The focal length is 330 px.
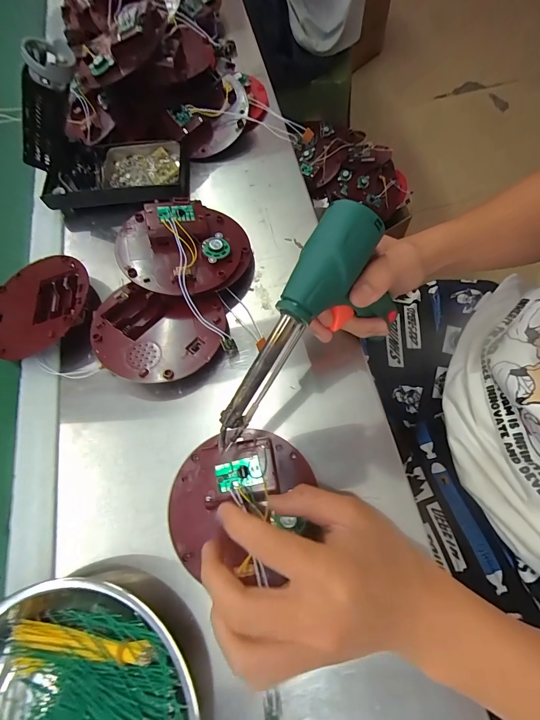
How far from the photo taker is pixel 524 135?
1.661 metres

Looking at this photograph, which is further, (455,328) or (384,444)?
(384,444)

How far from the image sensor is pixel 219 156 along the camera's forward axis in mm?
413

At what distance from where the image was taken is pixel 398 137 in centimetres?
158.7

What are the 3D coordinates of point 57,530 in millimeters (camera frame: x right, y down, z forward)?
(-179, 143, 276)

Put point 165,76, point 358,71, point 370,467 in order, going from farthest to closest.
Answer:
point 358,71
point 370,467
point 165,76

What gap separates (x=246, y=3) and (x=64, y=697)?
1.161 meters

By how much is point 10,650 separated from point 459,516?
43.1 centimetres

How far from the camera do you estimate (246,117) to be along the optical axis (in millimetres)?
415

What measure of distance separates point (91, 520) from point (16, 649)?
0.088 m

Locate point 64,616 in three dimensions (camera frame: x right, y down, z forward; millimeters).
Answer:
(-155, 193, 247)

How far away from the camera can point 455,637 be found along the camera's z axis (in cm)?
18.8

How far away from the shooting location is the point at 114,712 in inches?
8.68

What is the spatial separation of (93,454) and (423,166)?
200.1cm

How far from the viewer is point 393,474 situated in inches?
22.04

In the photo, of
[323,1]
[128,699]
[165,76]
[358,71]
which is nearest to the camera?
[128,699]

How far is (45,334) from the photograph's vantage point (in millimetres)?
314

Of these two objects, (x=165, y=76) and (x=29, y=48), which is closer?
(x=29, y=48)

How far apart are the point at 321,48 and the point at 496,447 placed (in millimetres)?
983

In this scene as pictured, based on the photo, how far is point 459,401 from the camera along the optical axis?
37.7 cm

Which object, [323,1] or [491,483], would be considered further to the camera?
[323,1]

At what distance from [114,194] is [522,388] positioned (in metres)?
0.477

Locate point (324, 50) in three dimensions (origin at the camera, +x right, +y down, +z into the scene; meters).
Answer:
(0.135, -0.770, 0.816)
